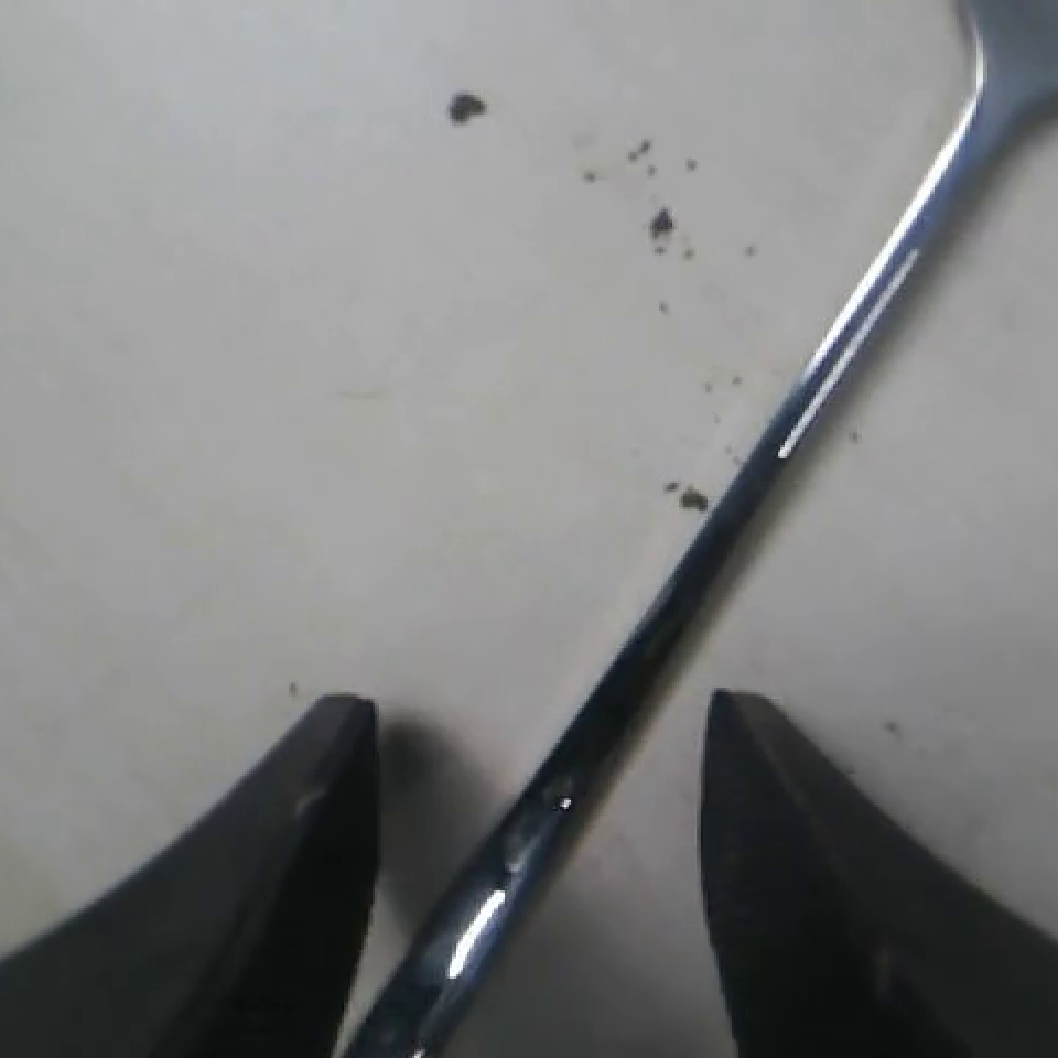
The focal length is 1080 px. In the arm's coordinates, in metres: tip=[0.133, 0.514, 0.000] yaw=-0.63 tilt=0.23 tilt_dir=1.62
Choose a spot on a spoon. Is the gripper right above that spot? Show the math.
Spoon: at (1041, 49)
Where the gripper would land: (550, 757)
Error right in the image: about 0.046 m
Error up in the image: about 0.077 m
Image right, in the arm's axes = (cos(yaw), sin(yaw)) = (cos(-0.63), sin(-0.63)) = (0.808, -0.589)
Image up, in the arm's axes = (-sin(yaw), cos(yaw)) = (0.589, 0.808)
Move = error right * image right + error up * image up = 0.046 * (0.808, -0.589) + 0.077 * (0.589, 0.808) = (0.083, 0.035) m
Goal = tip + move = (0.133, 0.514) + (0.083, 0.035) = (0.216, 0.549) m
Length of the move = sqrt(0.083^2 + 0.035^2) = 0.090 m
Lined up (within 0.02 m)? 0.090 >= 0.02, so no
